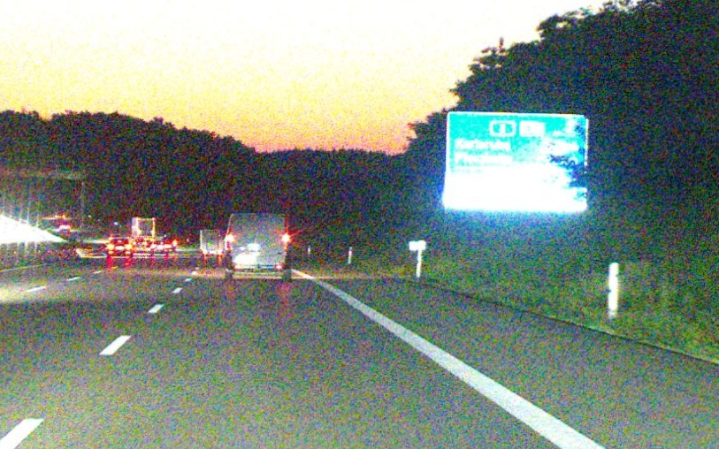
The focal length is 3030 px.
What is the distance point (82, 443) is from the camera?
20.1 meters

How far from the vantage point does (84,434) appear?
21122 millimetres

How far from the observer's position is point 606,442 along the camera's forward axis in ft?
68.5

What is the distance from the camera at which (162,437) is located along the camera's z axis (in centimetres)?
2099

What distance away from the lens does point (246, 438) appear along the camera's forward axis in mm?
20942

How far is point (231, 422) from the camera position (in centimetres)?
2242
